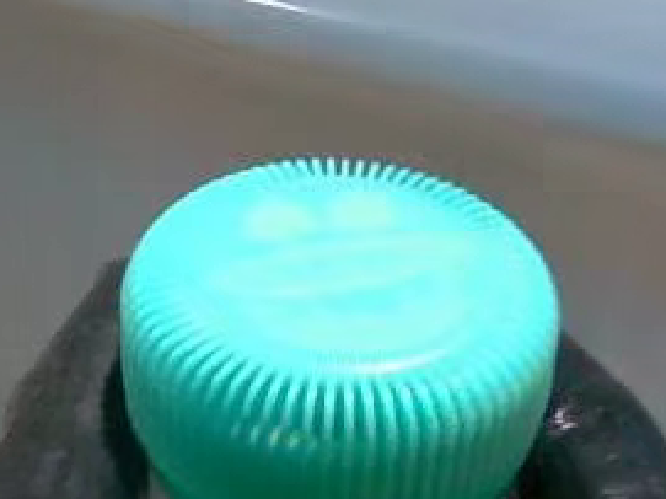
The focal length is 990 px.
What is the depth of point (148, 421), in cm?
6.9
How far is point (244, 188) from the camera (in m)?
0.079
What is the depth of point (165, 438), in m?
0.067
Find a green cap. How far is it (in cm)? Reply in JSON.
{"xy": [340, 323], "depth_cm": 6.6}
